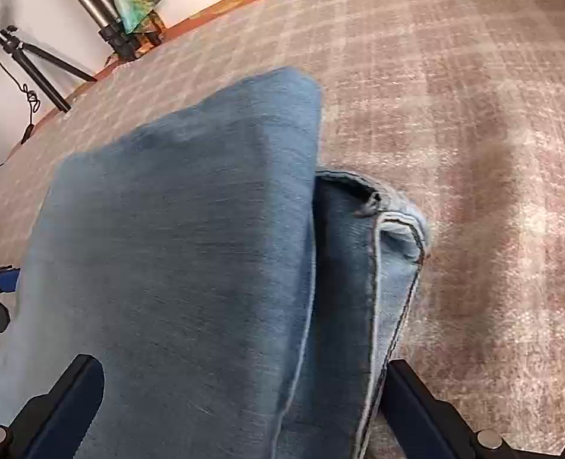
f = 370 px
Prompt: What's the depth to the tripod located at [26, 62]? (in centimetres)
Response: The tripod located at [26, 62] appears at a camera distance of 45.7 cm.

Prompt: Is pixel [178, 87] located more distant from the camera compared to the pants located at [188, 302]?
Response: Yep

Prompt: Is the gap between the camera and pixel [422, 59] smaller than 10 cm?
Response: Nope

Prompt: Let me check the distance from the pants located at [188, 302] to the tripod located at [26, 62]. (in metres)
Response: As the crow flies, the pants located at [188, 302] to the tripod located at [26, 62] is 0.606 m.

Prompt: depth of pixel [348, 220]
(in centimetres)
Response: In camera coordinates, pixel [348, 220] has a depth of 10.1 cm.

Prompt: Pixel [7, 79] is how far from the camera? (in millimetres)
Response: From where the picture was taken, pixel [7, 79] is about 600 mm away.

